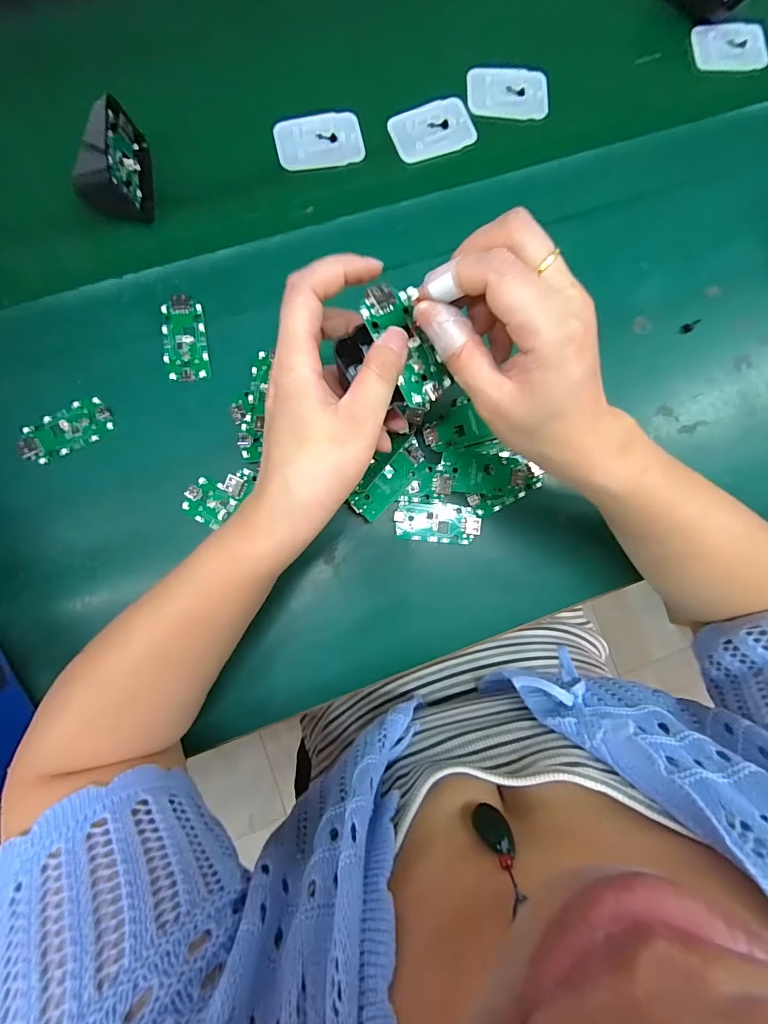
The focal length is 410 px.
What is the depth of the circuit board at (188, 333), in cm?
30.6
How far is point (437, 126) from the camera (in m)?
0.340
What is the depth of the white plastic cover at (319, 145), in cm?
33.6
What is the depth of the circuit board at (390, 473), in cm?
29.7
